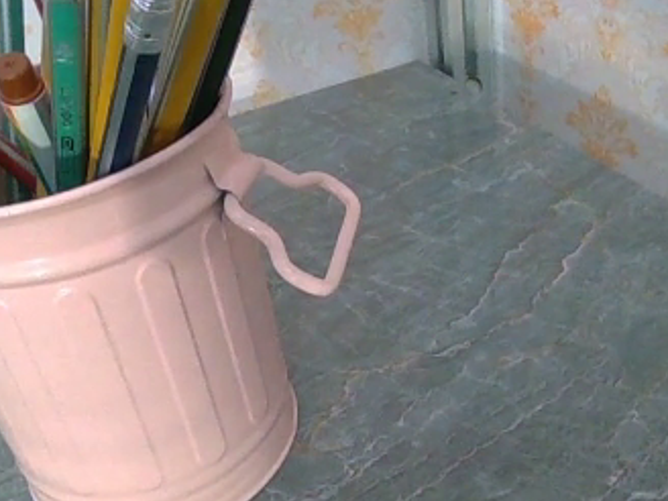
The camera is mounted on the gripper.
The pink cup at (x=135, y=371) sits 19.5 cm from the camera.
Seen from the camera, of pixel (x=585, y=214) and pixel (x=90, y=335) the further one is pixel (x=585, y=214).
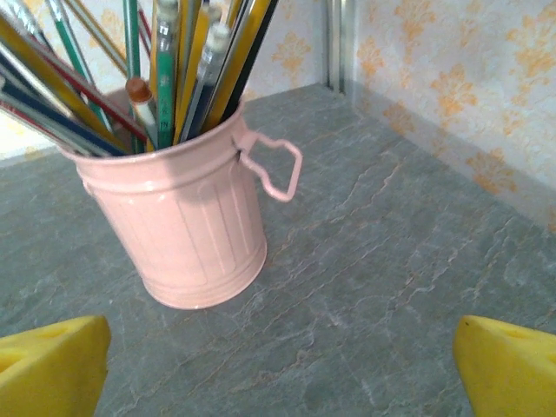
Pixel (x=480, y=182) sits 35.5 cm from the camera.
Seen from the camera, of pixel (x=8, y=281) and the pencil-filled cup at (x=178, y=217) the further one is pixel (x=8, y=281).
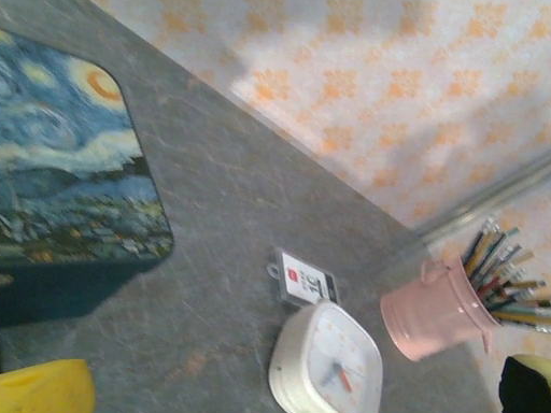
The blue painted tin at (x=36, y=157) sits 18.4 cm from the camera.
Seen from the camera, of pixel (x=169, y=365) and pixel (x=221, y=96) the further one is pixel (x=221, y=96).
